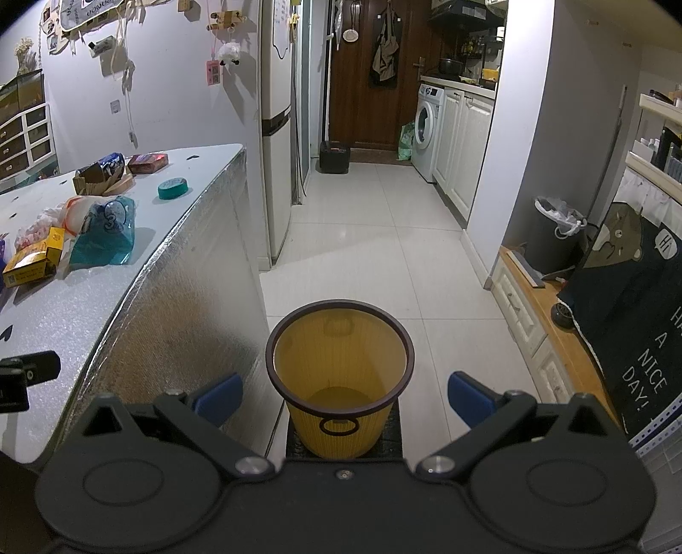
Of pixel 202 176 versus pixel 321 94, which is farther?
pixel 321 94

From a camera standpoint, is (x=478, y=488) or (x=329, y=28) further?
(x=329, y=28)

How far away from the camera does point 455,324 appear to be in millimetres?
1302

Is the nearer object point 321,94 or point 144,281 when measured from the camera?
point 144,281

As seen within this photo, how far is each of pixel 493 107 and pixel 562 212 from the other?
2.208ft

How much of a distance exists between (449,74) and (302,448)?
2.976 metres

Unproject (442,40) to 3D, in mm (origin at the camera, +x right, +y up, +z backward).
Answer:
(938, 2545, -2290)

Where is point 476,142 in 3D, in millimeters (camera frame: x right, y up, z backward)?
(741, 891, -1578)

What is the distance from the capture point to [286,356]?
58.7 centimetres

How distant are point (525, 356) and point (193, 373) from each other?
1202 mm

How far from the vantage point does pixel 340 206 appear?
2072mm

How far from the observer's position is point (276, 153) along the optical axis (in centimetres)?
128.7

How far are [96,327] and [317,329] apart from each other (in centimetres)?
45.6

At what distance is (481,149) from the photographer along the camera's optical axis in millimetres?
1526

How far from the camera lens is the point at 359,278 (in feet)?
4.924

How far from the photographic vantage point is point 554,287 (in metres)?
1.107

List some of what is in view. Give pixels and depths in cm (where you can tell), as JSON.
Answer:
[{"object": "black cloth", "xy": [631, 307]}, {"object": "teal bag", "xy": [105, 239], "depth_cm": 27.3}]

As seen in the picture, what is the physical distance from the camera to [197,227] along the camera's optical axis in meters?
0.405
